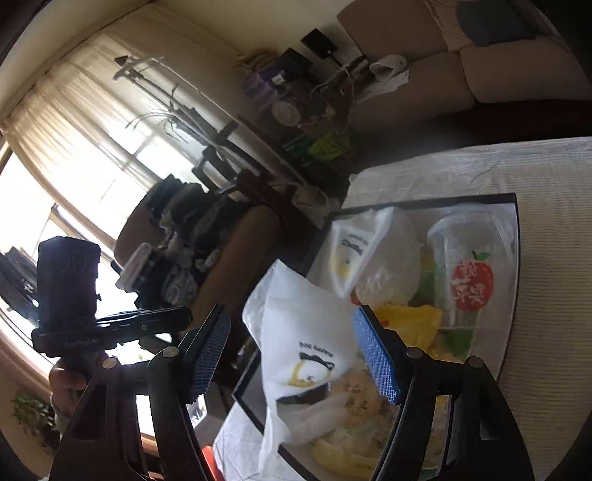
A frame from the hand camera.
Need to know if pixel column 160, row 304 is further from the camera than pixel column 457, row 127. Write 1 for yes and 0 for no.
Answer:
1
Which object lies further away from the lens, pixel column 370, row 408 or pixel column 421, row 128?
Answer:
The farther one is pixel column 421, row 128.
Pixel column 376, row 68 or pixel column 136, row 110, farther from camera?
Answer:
Pixel column 136, row 110 is more distant.
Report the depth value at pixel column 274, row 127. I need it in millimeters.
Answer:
That's 1687 mm.
